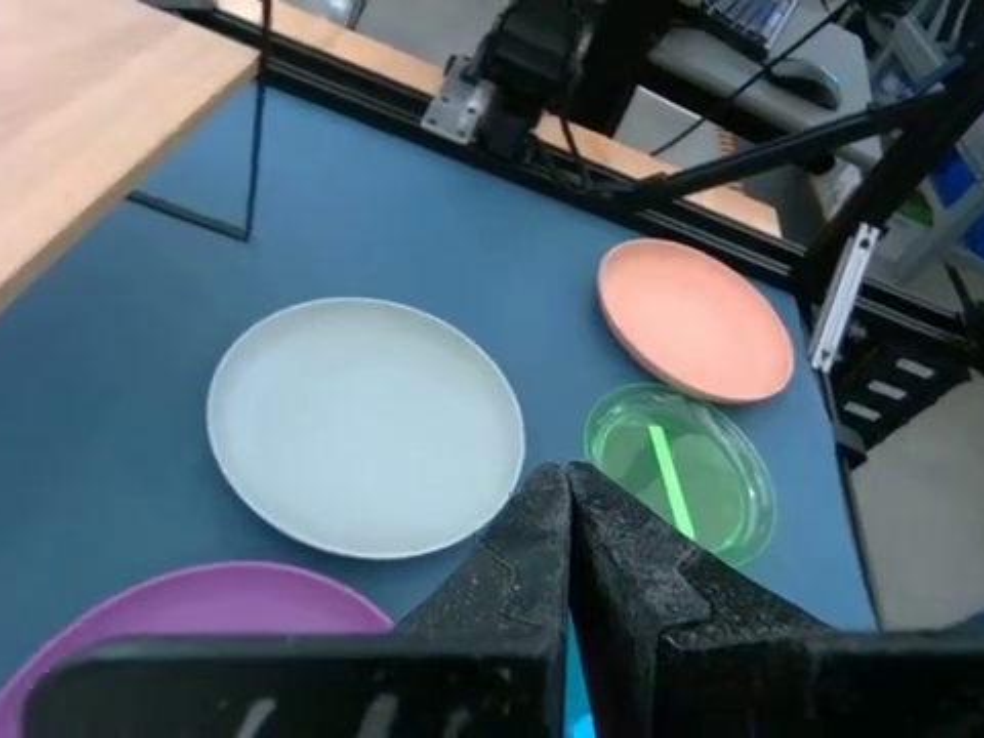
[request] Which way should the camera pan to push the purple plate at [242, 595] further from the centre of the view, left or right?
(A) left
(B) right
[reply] B
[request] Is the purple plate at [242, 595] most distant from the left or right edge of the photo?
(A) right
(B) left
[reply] A
